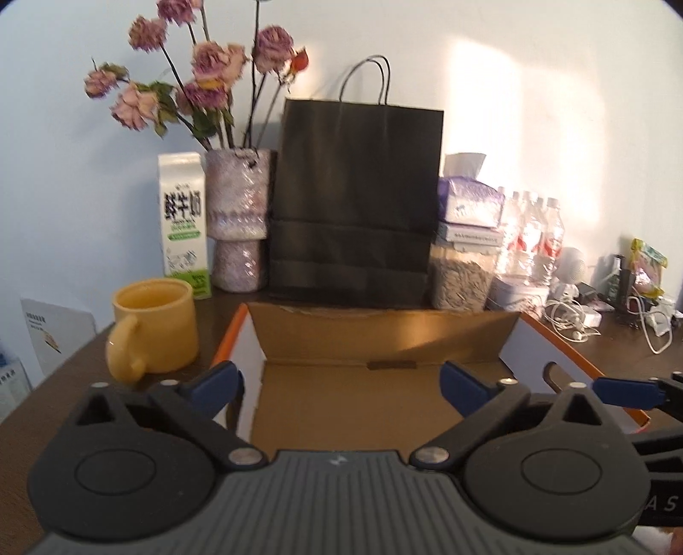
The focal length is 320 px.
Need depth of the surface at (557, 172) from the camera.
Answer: ~542 millimetres
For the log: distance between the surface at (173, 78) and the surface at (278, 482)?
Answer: ~729 millimetres
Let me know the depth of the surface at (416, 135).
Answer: ~437 millimetres
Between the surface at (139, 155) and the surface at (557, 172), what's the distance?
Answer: ~917 millimetres
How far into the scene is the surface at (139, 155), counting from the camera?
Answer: ~557 millimetres
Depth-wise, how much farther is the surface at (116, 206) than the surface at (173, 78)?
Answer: ~99 millimetres
